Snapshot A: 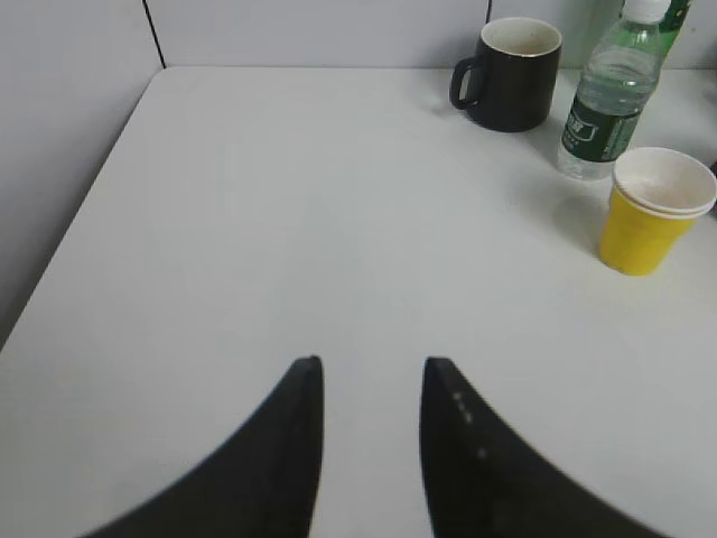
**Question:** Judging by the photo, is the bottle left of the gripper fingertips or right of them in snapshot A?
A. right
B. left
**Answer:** A

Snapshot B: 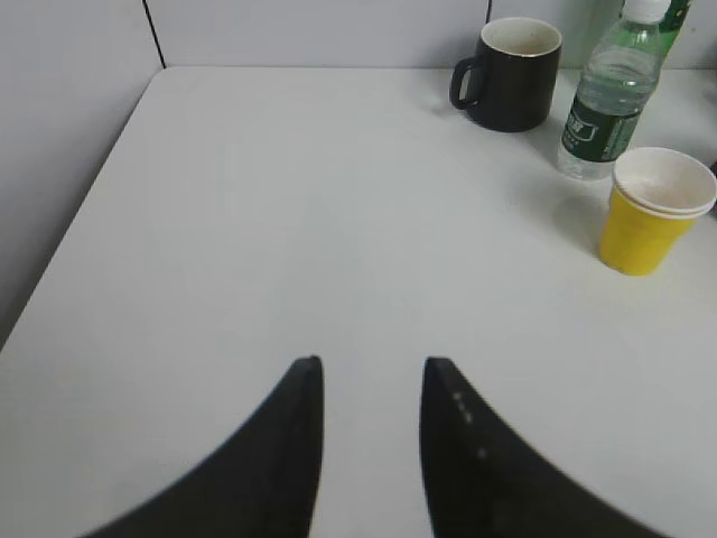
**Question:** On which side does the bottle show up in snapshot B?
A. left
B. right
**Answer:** B

